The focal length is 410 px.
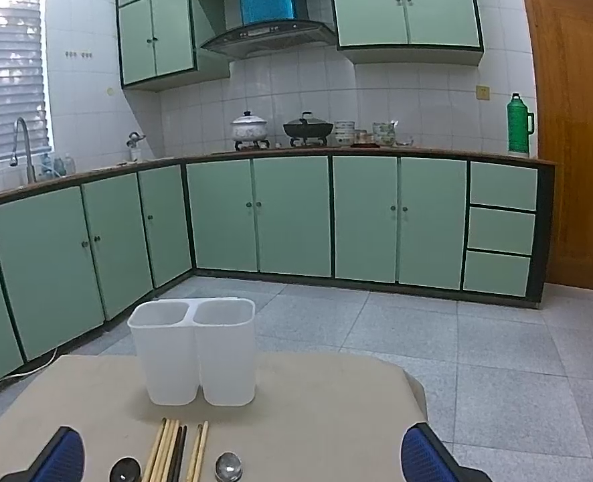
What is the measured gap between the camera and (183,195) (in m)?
2.519

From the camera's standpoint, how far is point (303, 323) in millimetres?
1896

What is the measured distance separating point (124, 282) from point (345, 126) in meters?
1.458

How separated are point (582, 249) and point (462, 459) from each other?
2016 millimetres

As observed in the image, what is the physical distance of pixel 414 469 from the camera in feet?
0.313

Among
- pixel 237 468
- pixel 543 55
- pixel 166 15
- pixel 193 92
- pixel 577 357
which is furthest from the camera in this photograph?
pixel 193 92

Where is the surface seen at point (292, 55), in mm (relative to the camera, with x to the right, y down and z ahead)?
(4, -1288, 2651)

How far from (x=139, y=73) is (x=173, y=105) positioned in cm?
50.6

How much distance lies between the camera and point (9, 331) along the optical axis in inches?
52.47

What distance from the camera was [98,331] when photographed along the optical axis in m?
1.838

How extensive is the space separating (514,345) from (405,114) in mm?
1554

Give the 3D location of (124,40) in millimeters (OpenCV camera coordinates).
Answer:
(-1152, -1495, 2524)

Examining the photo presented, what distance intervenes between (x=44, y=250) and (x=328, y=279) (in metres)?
1.526

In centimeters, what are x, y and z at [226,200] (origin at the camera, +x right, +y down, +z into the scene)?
(-41.7, -25.0, 246.8)

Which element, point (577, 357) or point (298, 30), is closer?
point (577, 357)

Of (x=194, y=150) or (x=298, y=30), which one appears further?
(x=194, y=150)

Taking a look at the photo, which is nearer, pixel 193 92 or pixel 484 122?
pixel 484 122

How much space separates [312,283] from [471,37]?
5.541 ft

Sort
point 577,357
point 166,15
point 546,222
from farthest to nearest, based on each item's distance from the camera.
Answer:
1. point 166,15
2. point 546,222
3. point 577,357

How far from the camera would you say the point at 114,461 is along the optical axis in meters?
0.370

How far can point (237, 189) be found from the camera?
2.421 meters

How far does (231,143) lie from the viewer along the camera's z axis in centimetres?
295.4

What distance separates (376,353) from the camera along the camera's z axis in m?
1.600
